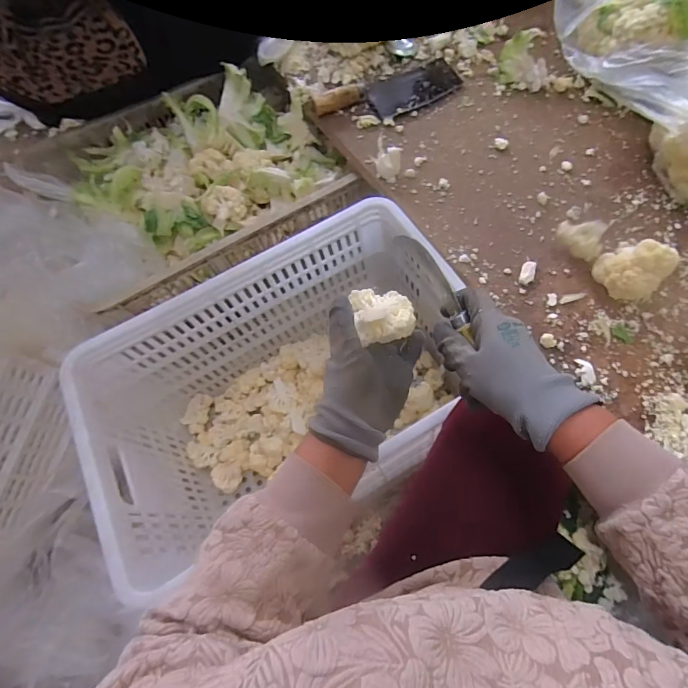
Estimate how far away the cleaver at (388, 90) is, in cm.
72.8
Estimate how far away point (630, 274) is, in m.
0.507
